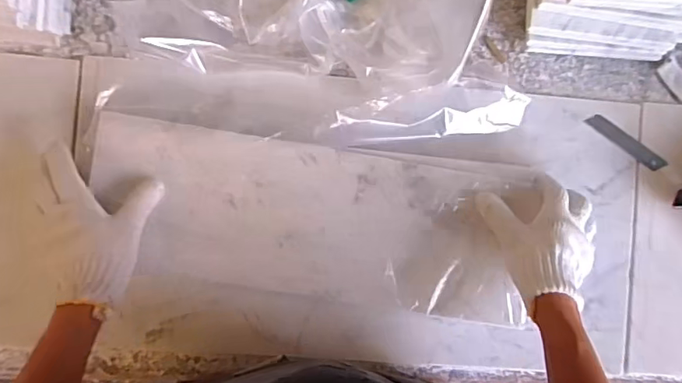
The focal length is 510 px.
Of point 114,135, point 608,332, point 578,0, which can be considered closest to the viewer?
point 578,0

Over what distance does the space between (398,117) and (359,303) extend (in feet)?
0.645

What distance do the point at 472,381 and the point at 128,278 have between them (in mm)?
384

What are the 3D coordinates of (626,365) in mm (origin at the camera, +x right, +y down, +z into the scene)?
(317, 193, 568)

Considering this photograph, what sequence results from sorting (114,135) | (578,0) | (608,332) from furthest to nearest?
(608,332)
(114,135)
(578,0)

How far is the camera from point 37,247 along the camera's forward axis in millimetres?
496

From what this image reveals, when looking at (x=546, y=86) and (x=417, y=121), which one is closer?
(x=417, y=121)

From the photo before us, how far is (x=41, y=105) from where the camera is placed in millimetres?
529

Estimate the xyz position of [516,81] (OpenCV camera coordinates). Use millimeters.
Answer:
(198, -124, 578)

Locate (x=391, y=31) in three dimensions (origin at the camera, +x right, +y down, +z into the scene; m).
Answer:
(0.053, -0.168, 0.538)

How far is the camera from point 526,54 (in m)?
0.582

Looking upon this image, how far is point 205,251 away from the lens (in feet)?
1.708

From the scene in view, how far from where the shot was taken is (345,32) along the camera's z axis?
0.532m

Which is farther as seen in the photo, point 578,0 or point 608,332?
point 608,332

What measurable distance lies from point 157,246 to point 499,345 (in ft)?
1.245

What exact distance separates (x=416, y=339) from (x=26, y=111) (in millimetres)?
469

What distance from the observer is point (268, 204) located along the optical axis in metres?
0.520

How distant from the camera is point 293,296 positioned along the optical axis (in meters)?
0.538

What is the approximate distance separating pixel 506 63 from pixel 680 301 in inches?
12.98

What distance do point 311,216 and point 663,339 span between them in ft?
1.363

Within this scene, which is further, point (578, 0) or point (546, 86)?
point (546, 86)

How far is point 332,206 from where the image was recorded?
1.728 feet

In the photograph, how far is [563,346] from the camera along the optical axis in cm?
43.8
